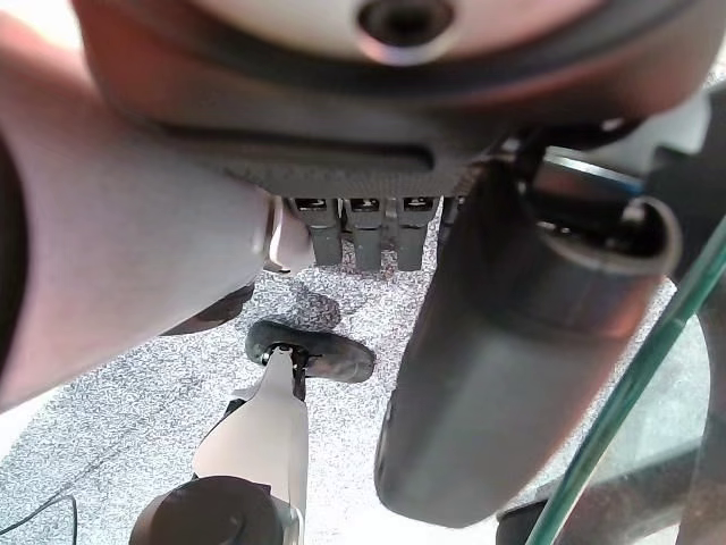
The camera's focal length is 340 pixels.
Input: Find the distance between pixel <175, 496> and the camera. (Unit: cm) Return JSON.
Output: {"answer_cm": 21.7}
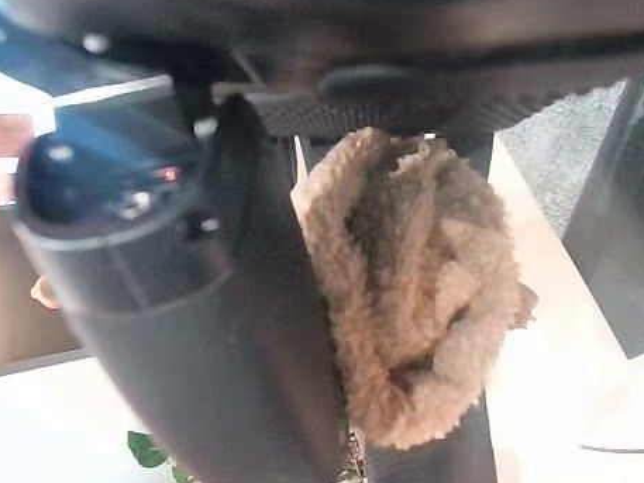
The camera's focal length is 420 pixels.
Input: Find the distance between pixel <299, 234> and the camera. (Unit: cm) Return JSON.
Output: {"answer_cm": 6.7}
